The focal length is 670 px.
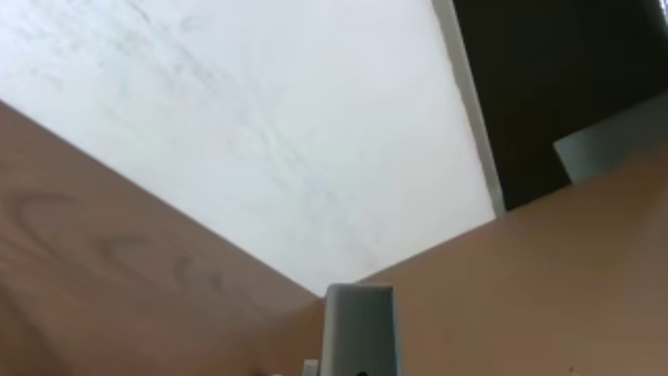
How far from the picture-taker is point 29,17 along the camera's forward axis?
1.681 ft

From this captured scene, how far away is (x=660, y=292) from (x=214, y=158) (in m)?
0.763

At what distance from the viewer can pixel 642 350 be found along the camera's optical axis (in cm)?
103.8

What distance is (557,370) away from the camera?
3.513 ft

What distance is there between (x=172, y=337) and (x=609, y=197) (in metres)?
0.838

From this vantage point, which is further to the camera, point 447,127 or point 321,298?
point 321,298

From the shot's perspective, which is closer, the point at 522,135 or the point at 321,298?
the point at 522,135

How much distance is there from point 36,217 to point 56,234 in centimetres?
2.4

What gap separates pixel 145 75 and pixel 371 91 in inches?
9.80

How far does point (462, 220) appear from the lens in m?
1.177

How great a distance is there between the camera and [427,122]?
84.3 centimetres

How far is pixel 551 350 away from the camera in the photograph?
3.561 ft

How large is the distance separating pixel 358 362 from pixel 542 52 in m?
0.825

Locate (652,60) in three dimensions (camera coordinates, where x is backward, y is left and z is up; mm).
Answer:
(-951, -456, 181)

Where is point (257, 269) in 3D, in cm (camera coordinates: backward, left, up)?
(-100.4, 11.3, -12.3)

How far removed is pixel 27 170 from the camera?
1.839ft

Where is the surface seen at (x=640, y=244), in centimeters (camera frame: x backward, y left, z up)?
(-111.8, -52.3, -9.7)

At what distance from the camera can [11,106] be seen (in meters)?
0.581

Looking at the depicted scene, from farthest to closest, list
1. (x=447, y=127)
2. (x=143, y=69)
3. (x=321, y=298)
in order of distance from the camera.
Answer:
(x=321, y=298) > (x=447, y=127) > (x=143, y=69)

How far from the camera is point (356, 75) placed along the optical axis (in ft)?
2.331

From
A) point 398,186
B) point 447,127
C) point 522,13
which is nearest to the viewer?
point 522,13

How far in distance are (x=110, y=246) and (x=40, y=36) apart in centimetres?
19.8

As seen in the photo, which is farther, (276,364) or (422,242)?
(422,242)
